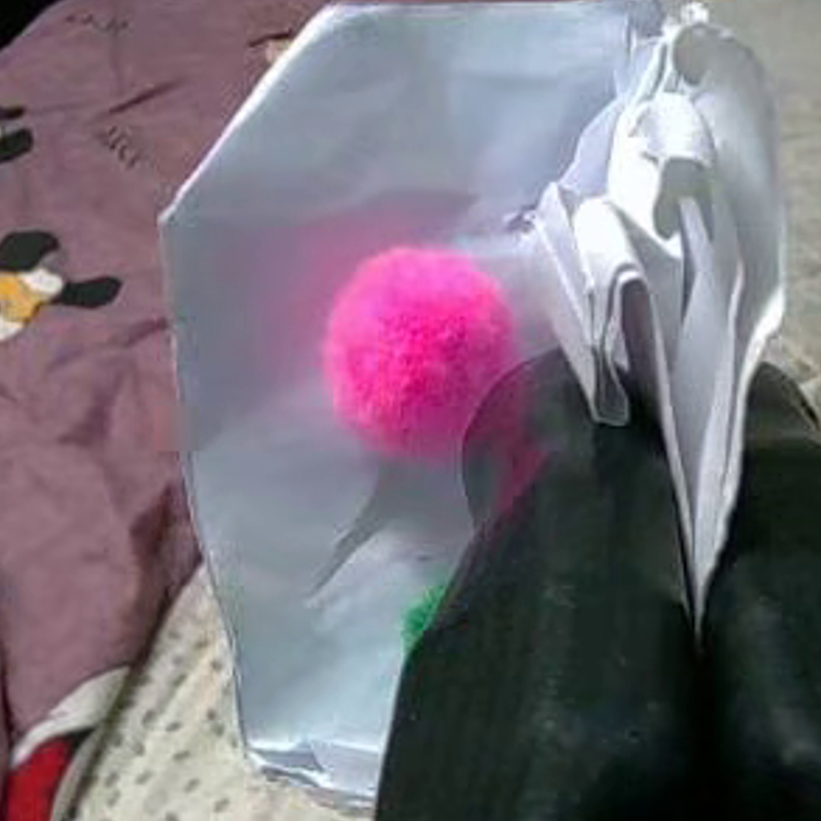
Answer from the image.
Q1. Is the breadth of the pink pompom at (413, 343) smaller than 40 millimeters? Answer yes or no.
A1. yes

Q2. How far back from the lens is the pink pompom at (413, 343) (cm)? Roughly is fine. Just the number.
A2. 11

